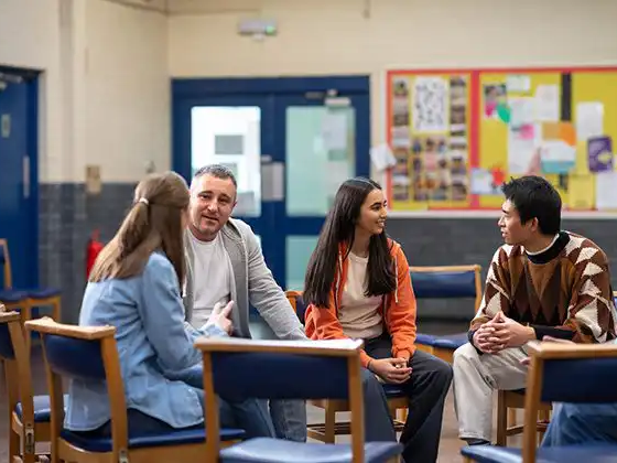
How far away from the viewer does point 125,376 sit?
11.7 feet

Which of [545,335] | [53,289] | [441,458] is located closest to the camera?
[545,335]

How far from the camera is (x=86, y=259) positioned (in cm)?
930

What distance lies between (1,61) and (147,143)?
2.00 m

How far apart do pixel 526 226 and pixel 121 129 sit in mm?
6090

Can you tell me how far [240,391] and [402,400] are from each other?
1417 mm

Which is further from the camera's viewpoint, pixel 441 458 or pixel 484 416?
pixel 441 458

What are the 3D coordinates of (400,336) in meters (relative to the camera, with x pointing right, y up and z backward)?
(0.35, -0.40, -4.51)

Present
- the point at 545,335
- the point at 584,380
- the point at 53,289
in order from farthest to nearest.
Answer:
1. the point at 53,289
2. the point at 545,335
3. the point at 584,380

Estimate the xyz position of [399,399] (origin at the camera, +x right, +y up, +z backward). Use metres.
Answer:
(0.34, -0.63, -4.40)

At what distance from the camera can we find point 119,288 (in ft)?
11.7

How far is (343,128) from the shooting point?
33.9 feet

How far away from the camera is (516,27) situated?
9.78 meters

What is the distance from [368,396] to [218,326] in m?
0.57

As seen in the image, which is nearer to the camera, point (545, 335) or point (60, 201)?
point (545, 335)

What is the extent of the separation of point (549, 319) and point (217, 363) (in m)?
1.62

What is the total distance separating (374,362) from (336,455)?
4.19 feet

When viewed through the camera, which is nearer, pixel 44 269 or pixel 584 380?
pixel 584 380

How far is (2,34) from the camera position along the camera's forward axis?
8.50 meters

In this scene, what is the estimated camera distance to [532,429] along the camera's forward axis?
3.03 metres

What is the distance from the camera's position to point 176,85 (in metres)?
10.6

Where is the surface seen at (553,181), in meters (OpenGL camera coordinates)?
(2.02, 0.41, -9.72)

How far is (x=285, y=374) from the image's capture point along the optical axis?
305 cm
